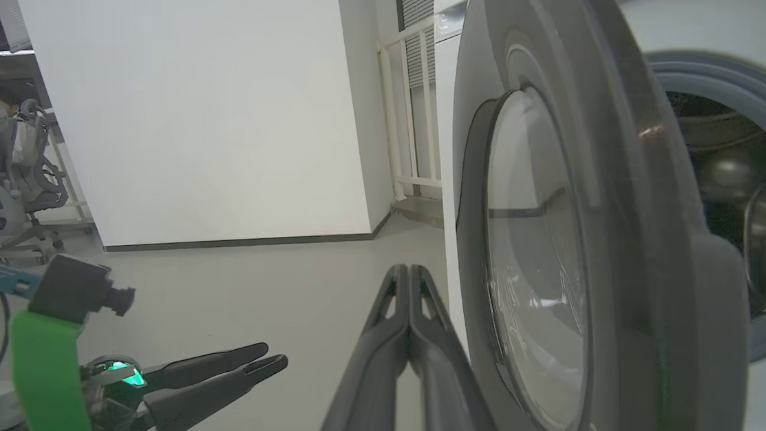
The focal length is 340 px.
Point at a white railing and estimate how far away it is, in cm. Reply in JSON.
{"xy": [409, 131], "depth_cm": 180.0}
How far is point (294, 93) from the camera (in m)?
1.49
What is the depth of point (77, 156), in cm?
167.5
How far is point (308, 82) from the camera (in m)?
1.47
